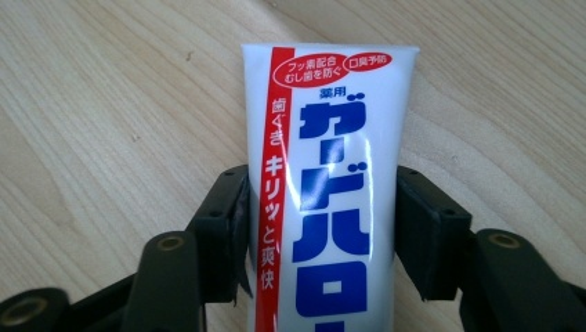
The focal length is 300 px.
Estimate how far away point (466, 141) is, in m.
0.113
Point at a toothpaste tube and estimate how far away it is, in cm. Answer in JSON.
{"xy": [328, 90], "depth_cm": 8.0}
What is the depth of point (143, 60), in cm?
11.7
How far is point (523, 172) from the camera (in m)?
0.112
